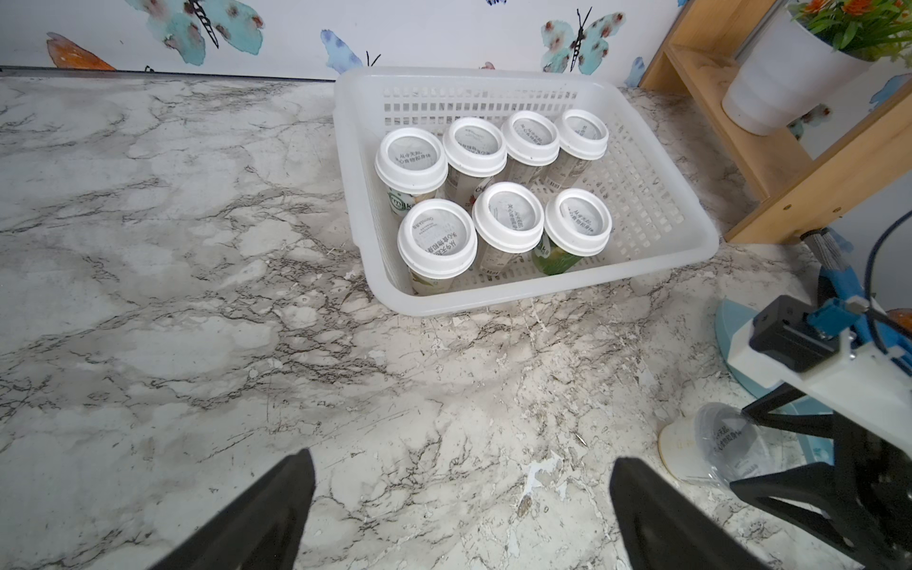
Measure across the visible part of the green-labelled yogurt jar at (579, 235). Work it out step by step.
Physical span ~ 6.0 cm
Edge pixels: (543, 225), (606, 244)
Span in the image = sqrt((606 - 543)**2 + (244 - 225)**2) = 66 px
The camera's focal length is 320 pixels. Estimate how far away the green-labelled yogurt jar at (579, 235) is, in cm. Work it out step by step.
Distance from the camera = focal length * physical span / span in the image = 320 * 6.0 / 66 = 29.1 cm
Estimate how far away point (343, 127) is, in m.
0.285
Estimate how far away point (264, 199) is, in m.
0.357
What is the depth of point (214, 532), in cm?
6.5
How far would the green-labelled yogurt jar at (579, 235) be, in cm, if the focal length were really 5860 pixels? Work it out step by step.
Distance from the camera = focal length * physical span / span in the image = 5860 * 6.0 / 66 = 532.7 cm
